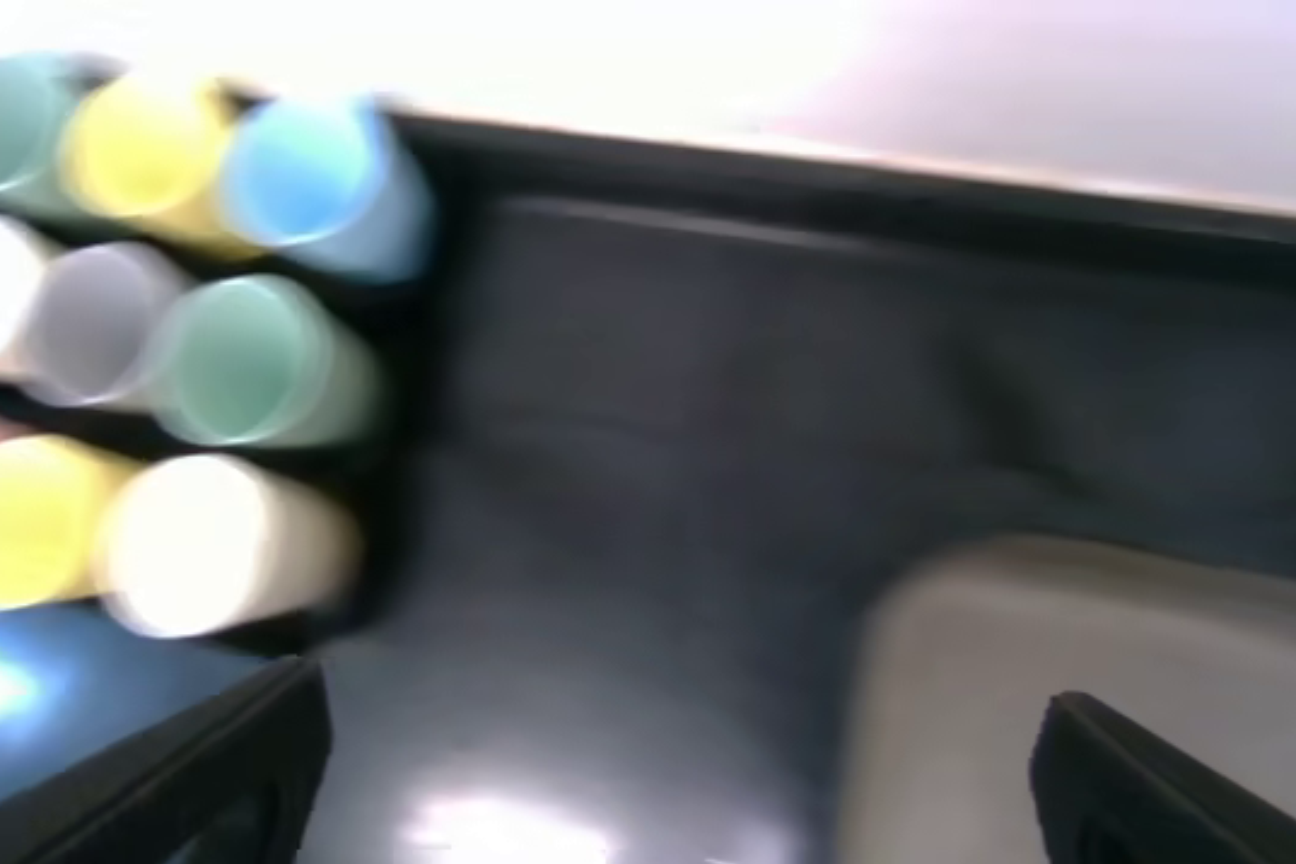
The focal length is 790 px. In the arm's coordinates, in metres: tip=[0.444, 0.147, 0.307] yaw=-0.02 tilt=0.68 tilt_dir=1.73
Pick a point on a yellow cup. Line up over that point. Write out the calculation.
Yellow cup: pixel (42, 481)
Spot straight below the gripper: (768, 615)
Offset right in the picture ≈ -0.318 m
Offset up in the picture ≈ 0.052 m
Picture right, in the arm's axes = (cos(yaw), sin(yaw)) = (cos(-0.02), sin(-0.02)) = (1.000, -0.020)
Picture up, in the arm's axes = (-sin(yaw), cos(yaw)) = (0.020, 1.000)
Move = offset right × picture right + offset up × picture up = -0.318 × (1.000, -0.020) + 0.052 × (0.020, 1.000) = (-0.317, 0.058) m
New position = tip + move = (0.444, 0.147) + (-0.317, 0.058) = (0.127, 0.205) m
Length of the move = √((-0.317)² + 0.058²) = 0.322 m
Already lined up (within 0.02 m)? 0.322 ≥ 0.02, so no
